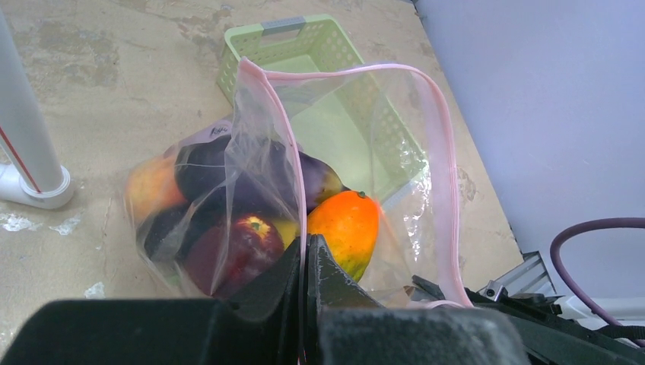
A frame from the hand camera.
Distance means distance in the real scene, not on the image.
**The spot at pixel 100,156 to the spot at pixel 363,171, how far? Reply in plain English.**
Somewhere around 365 mm.

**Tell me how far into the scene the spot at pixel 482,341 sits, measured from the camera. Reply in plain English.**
Maybe 31 mm.

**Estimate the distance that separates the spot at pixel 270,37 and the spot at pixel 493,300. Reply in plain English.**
I'd say 415 mm.

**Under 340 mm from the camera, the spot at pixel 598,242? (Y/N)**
N

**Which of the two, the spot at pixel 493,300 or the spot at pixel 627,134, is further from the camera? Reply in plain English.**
The spot at pixel 627,134, I'd say.

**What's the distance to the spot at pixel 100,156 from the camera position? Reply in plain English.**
346 mm.

